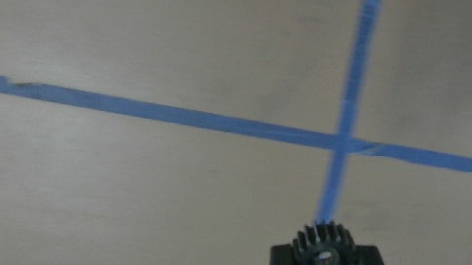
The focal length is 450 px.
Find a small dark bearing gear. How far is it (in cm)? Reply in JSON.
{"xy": [324, 247], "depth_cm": 14.4}
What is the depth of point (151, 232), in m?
0.28
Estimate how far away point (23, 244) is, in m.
0.28
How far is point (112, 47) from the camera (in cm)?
25.0
